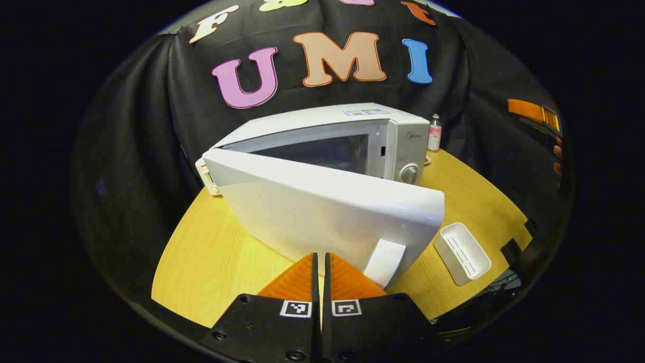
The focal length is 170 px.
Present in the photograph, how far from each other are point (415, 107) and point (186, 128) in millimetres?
1074

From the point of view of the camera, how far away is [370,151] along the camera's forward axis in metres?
0.294

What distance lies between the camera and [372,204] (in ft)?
0.345

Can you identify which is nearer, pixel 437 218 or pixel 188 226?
pixel 437 218

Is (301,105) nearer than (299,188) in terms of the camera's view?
No

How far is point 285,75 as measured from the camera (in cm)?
51.4

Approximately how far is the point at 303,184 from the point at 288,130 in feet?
0.493

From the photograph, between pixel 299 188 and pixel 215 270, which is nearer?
pixel 299 188

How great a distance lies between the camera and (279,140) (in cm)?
25.0

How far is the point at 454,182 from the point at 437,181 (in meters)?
0.069

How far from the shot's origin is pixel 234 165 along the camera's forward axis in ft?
0.584

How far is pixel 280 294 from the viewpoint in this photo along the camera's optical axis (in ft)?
0.256

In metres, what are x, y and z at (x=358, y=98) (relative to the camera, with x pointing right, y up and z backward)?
(0.144, 0.384, -0.598)

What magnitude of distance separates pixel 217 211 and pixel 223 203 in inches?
1.64

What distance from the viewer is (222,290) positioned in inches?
8.82

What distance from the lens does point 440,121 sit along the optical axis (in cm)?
61.2

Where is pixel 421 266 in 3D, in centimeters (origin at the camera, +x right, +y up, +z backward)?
(18.4, -17.8, -23.4)
